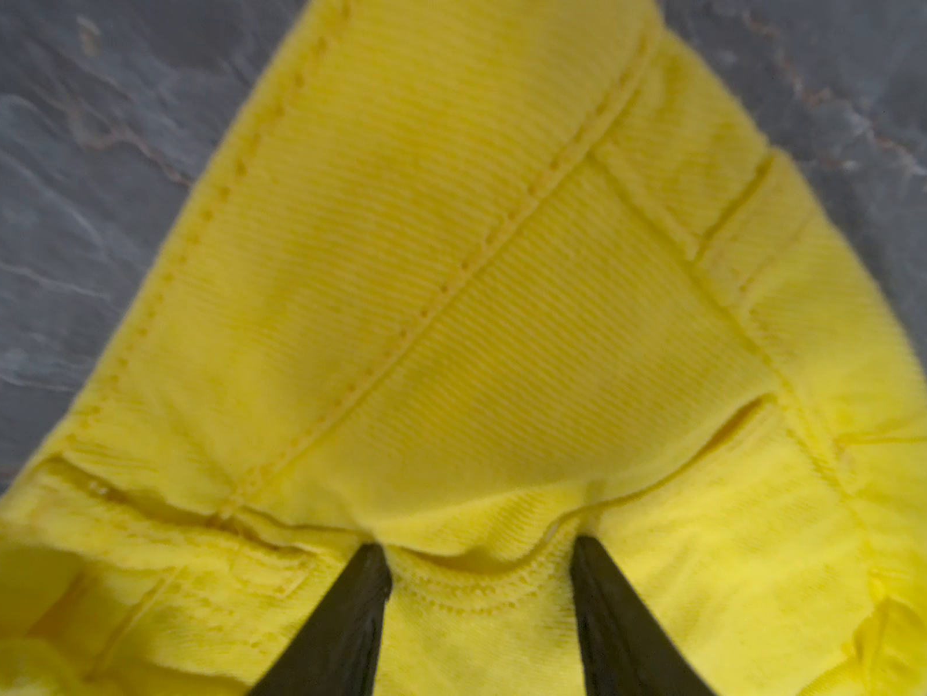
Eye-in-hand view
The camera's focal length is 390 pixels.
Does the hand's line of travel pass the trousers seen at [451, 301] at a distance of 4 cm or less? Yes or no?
No
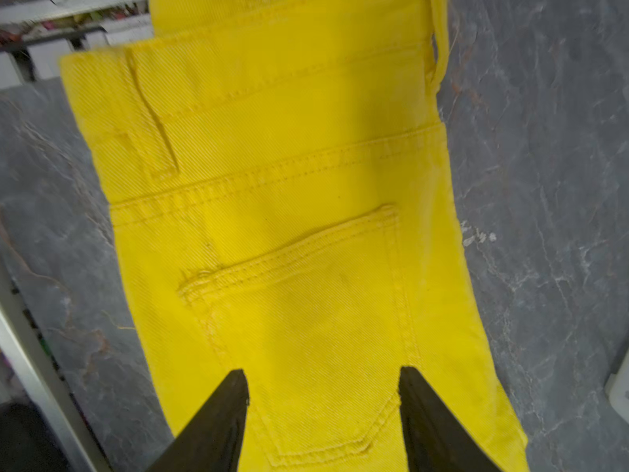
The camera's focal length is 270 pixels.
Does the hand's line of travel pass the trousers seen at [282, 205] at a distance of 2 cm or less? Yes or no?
No
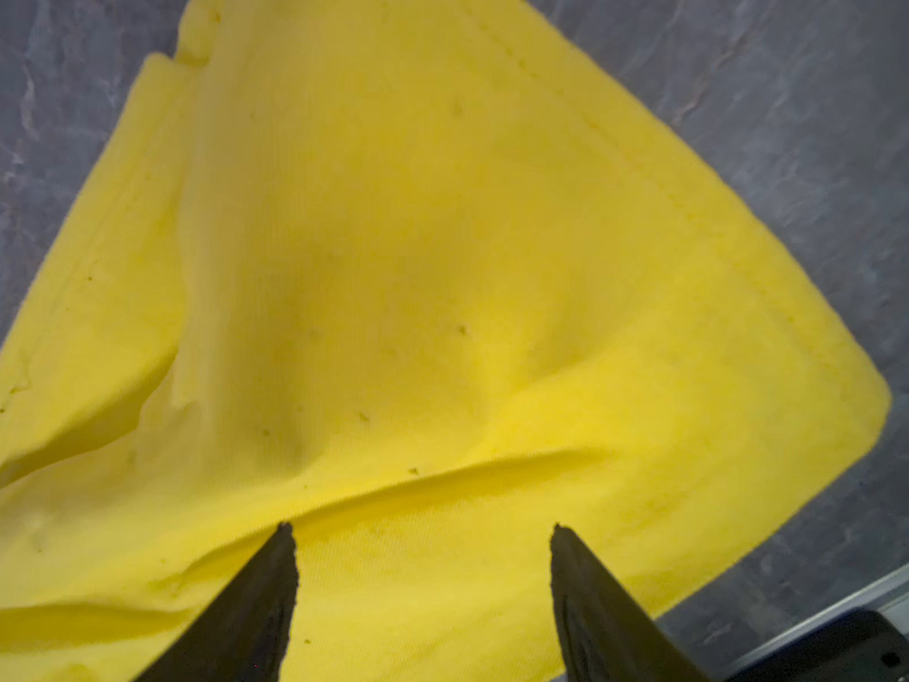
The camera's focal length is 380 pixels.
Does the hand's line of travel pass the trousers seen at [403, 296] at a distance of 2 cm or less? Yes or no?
No
